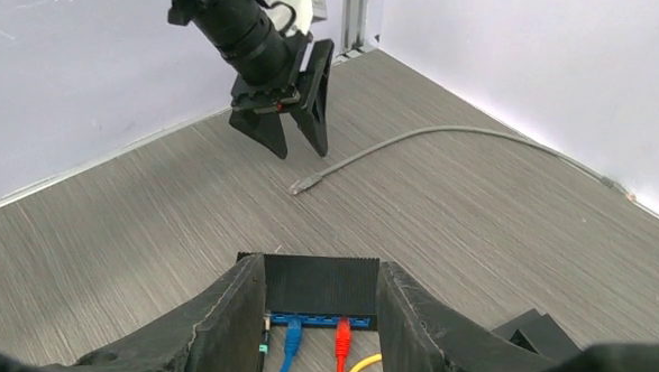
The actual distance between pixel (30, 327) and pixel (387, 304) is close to 44.6 cm.
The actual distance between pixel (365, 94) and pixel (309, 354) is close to 41.3 cm.
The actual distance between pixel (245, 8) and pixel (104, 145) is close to 34.9 cm.
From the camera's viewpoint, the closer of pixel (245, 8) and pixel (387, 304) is pixel (387, 304).
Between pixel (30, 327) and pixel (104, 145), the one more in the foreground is pixel (30, 327).
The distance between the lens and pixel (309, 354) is 42.6 cm.
